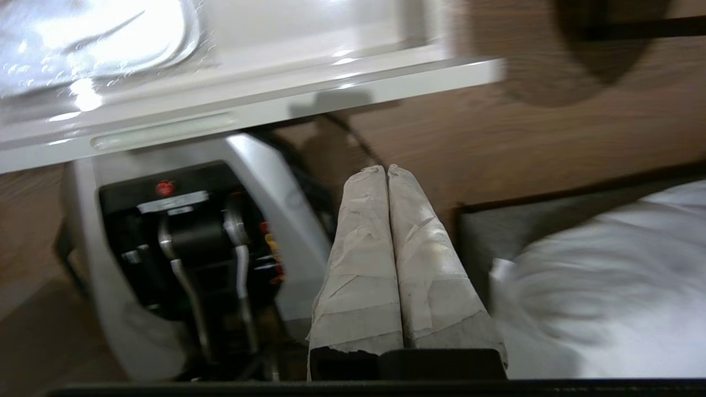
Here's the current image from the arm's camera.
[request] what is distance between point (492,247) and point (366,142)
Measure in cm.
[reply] approx. 39.1 centimetres
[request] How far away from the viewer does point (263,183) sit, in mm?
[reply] approx. 669 millimetres
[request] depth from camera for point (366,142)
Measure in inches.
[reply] approx. 35.5 inches
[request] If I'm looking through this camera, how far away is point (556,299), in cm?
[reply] approx. 56.9 centimetres
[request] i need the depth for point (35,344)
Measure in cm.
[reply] approx. 91.3 centimetres
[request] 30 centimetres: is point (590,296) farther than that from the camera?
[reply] yes
